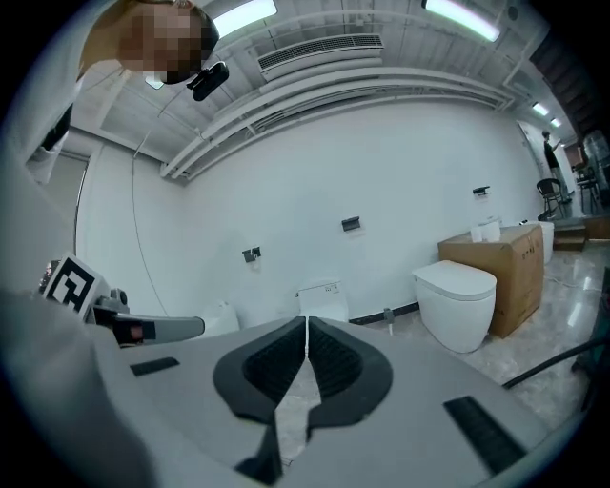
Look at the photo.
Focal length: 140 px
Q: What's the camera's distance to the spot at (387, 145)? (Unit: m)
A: About 1.307 meters.
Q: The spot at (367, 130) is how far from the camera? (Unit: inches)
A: Somewhere near 53.2 inches.
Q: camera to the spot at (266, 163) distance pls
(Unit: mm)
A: Roughly 1592 millimeters from the viewpoint.
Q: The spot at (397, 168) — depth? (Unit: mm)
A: Close to 1287 millimeters.
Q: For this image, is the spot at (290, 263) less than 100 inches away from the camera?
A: yes
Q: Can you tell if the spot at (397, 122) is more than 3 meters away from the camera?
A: no
